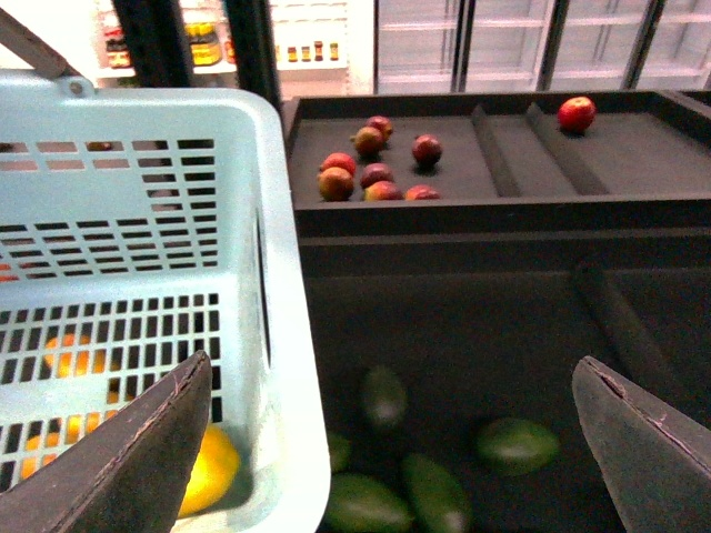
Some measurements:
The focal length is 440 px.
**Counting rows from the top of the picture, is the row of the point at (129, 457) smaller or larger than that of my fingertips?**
The row number is larger for the point at (129, 457).

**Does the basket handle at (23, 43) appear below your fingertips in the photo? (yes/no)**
No.

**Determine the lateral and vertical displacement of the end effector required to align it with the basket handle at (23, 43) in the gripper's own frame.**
It's 7.7 in to the left and 2.3 in up.

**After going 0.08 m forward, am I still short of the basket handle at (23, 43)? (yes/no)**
yes

